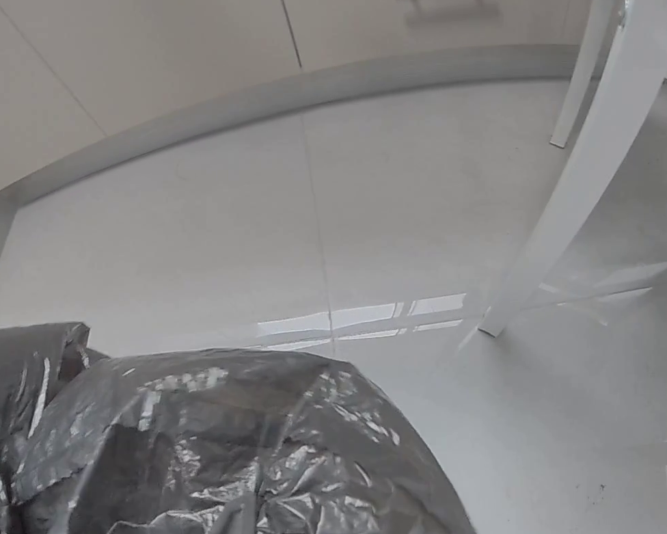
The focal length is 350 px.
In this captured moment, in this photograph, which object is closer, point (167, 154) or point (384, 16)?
point (384, 16)

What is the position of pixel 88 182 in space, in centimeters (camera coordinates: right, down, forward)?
(-55.0, -21.3, 68.6)

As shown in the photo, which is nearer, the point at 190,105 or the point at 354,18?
the point at 354,18

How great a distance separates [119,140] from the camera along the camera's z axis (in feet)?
2.116

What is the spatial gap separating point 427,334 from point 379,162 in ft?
0.961

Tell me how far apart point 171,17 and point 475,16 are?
1.477 feet

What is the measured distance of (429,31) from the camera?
1.677ft

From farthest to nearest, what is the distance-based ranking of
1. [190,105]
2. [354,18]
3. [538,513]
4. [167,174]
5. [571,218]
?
[167,174]
[190,105]
[354,18]
[538,513]
[571,218]

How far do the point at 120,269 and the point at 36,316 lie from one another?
21.7 centimetres

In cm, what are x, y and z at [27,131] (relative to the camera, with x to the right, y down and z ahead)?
(-55.0, -27.7, 49.1)

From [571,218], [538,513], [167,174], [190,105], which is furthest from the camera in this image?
[167,174]

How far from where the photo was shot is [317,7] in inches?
18.07

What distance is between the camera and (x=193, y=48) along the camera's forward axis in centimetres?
47.3

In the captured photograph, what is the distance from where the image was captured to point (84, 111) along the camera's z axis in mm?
504

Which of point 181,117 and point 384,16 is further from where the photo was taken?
point 181,117

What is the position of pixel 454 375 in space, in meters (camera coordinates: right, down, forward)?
(0.148, 0.124, 0.410)

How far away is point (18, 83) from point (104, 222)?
0.309 metres

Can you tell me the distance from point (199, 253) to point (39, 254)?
422mm

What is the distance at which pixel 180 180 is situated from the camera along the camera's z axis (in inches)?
24.81

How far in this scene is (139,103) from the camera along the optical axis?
52.9cm

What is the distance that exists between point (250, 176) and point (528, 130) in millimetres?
494

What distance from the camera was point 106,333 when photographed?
1.604 feet

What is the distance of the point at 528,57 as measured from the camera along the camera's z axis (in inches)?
24.23
